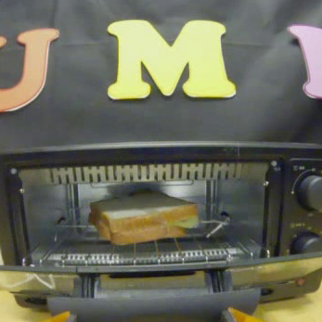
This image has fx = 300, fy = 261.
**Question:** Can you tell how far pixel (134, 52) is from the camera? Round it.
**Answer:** 86 cm

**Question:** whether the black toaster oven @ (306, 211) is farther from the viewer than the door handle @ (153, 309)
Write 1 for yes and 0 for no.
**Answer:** 1

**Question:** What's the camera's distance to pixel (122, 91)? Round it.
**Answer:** 83 cm

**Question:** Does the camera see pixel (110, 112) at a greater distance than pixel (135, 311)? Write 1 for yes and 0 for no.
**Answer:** 1

